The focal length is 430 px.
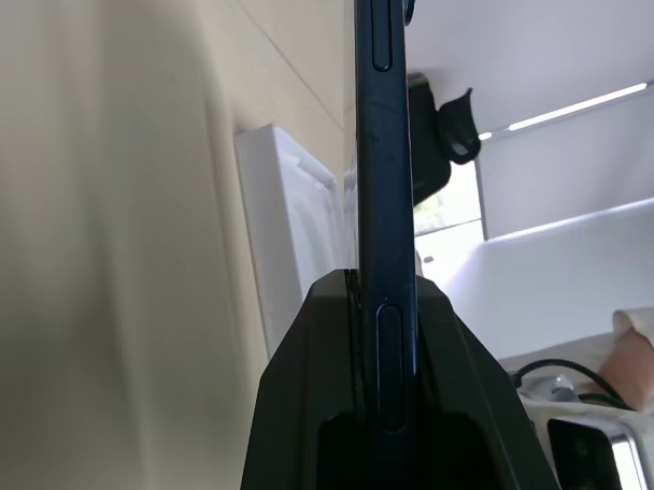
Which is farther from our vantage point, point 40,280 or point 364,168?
point 40,280

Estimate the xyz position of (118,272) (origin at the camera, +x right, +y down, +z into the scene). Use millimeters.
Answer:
(-63, 8, 129)

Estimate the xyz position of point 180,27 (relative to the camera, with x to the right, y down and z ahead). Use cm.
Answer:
(-7.1, -10.6, 20.4)

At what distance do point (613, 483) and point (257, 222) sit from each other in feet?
0.64

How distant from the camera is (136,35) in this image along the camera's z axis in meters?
0.17

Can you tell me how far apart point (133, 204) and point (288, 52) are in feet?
0.88

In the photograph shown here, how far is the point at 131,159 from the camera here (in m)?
0.15

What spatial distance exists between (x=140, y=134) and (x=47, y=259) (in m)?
0.07

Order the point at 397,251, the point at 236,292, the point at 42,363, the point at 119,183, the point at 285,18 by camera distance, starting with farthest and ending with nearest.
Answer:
the point at 285,18 > the point at 236,292 > the point at 119,183 > the point at 42,363 > the point at 397,251

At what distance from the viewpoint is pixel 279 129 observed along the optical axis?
222mm

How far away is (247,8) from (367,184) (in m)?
0.28

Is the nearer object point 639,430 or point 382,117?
point 382,117

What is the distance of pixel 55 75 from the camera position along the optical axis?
127 mm

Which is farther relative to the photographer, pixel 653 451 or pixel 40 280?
pixel 653 451

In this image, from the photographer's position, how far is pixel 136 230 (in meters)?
0.14

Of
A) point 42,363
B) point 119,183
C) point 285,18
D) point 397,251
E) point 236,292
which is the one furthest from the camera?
point 285,18

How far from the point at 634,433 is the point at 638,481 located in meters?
0.02

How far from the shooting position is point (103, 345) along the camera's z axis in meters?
0.12

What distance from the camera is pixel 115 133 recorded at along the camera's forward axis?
145 millimetres

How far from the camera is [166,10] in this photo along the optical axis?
0.20 m

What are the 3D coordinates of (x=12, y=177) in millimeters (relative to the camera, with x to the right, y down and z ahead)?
(-79, -17, 105)

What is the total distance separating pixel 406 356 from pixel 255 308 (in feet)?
0.48

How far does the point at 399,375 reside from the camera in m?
0.06
